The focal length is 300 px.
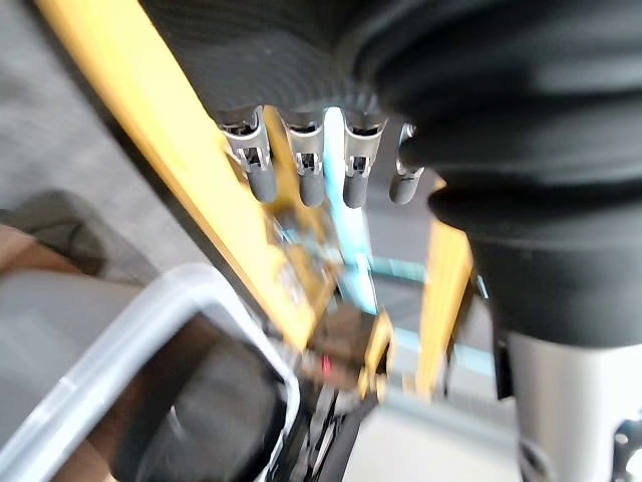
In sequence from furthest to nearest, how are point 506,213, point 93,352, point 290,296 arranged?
point 290,296 > point 93,352 > point 506,213

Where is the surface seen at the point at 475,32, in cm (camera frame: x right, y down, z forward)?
(2.0, -3.0, 4.2)

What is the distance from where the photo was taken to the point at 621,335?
51 mm

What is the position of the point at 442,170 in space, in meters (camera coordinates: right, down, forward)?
(0.022, -0.016, 0.061)

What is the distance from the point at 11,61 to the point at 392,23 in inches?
27.48

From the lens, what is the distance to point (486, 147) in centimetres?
5.0

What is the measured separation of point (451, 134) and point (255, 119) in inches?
3.62

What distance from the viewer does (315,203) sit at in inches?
7.35

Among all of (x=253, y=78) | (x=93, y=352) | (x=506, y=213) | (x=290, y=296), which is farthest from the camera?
(x=290, y=296)

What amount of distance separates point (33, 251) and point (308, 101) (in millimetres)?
492

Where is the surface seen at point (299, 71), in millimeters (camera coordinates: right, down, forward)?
(-7, -43, 72)

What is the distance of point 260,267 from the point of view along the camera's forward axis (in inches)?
32.99

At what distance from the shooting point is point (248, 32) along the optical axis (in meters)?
0.064

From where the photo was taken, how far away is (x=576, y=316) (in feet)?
0.174

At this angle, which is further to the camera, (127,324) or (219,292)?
(219,292)

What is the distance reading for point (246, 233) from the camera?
0.743 metres

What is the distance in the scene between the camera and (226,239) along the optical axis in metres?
0.685

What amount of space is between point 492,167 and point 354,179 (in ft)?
0.375

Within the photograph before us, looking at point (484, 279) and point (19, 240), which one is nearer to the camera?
point (484, 279)

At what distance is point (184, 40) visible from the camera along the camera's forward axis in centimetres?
7.0

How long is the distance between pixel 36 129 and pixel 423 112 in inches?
28.01

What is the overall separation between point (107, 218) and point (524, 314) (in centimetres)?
80.5

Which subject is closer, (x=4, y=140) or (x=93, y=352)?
(x=93, y=352)
